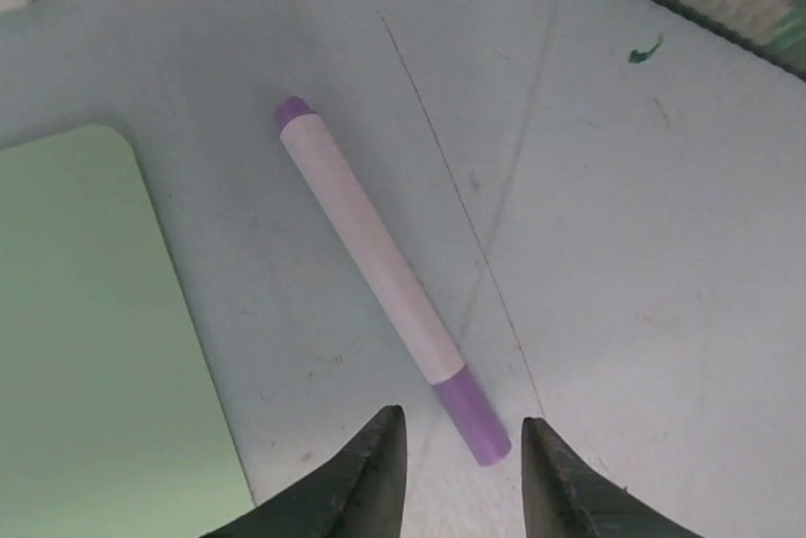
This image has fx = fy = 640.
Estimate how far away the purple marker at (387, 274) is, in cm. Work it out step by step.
Actual size ≈ 12.4 cm
Edges: (285, 102), (498, 459)
Size in the image = √((498 - 285)² + (459 - 102)²) = 416 px
Distance = focal length × actual size / size in the image = 640 × 12.4 / 416 = 19.1 cm
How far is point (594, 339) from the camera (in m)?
0.201
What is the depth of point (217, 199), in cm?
19.0
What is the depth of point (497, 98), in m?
0.190
